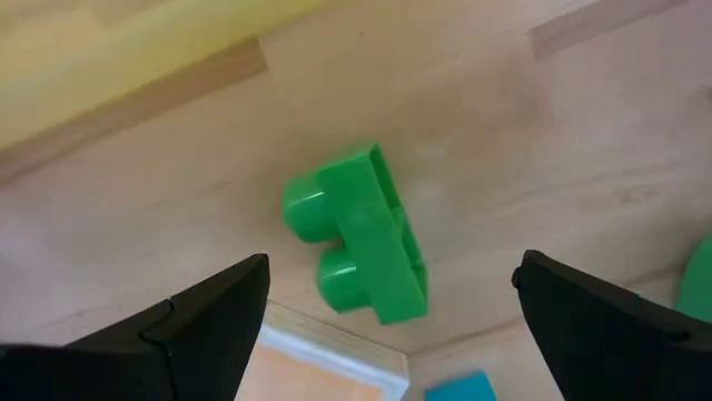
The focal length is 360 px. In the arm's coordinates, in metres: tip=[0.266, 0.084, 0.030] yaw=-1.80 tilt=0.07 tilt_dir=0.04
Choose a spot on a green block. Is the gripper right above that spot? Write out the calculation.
Green block: pixel (342, 205)
Going straight down, the gripper lands at: (389, 247)
Offset right in the picture ~ -0.016 m
Offset up in the picture ~ 0.015 m
Picture right, in the arm's axes = (cos(yaw), sin(yaw)) = (cos(-1.80), sin(-1.80)) = (-0.227, -0.974)
Picture up, in the arm's axes = (-sin(yaw), cos(yaw)) = (0.974, -0.227)
Move = offset right * picture right + offset up * picture up = -0.016 * (-0.227, -0.974) + 0.015 * (0.974, -0.227) = (0.018, 0.012) m
Goal = tip + move = (0.266, 0.084) + (0.018, 0.012) = (0.284, 0.096) m
Length of the move = sqrt(0.018**2 + 0.012**2) = 0.022 m
Lined up (within 0.02 m)? 0.022 >= 0.02, so no
